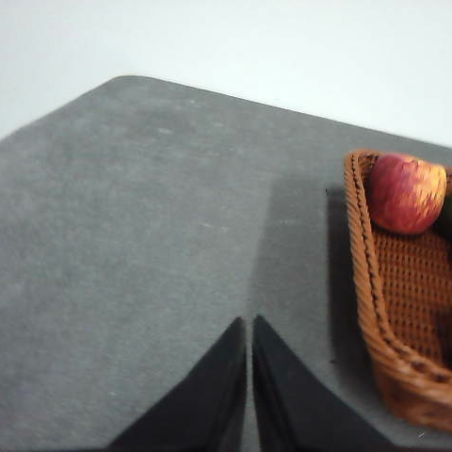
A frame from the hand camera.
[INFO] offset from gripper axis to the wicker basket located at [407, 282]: Right by 125 millimeters, down by 91 millimeters
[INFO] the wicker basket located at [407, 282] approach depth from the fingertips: 201 millimeters
